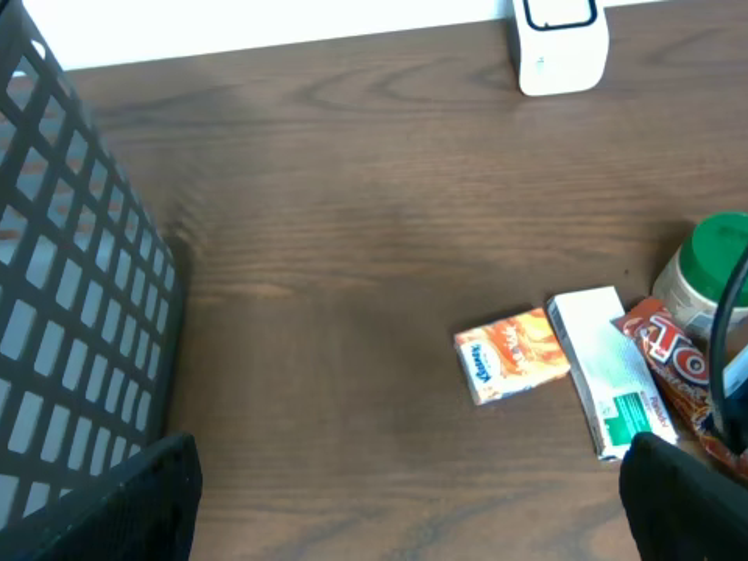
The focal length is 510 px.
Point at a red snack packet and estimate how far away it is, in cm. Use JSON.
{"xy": [678, 365], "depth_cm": 35.8}
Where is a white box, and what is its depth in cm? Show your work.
Location: (613, 379)
Edge pixels: (576, 383), (642, 360)
Apparent span = √((642 − 576)² + (383 − 360)²) = 70 px
True span ≈ 5.1 cm
Depth = focal length × true span ÷ apparent span = 510 × 5.1 ÷ 70 = 37.2 cm
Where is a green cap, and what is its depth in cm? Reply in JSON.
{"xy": [716, 243], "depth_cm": 34.9}
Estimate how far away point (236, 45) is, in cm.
62.1
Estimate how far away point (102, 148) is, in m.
0.305
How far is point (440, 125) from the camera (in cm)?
53.1
